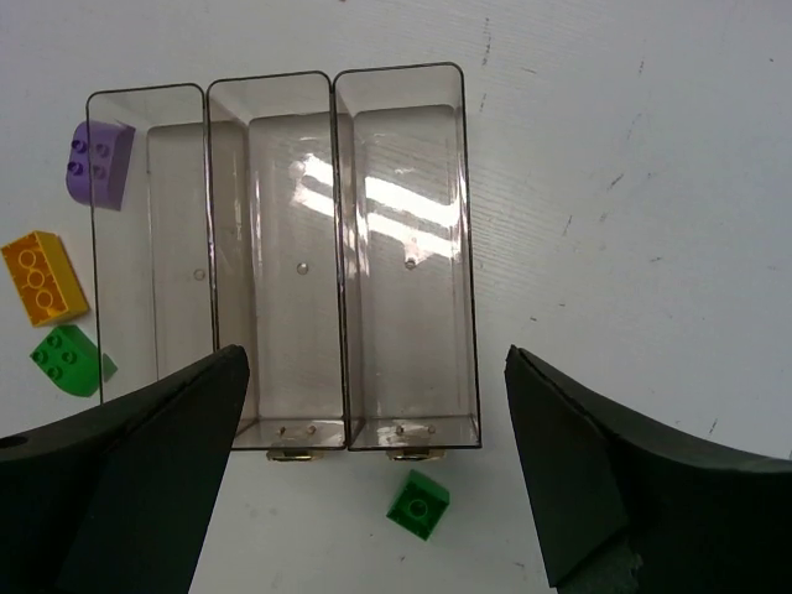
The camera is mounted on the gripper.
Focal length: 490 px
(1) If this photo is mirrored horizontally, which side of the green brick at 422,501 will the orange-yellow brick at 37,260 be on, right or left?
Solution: right
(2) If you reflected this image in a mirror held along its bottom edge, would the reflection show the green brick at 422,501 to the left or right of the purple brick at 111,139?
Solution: right
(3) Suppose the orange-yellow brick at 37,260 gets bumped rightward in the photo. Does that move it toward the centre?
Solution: yes
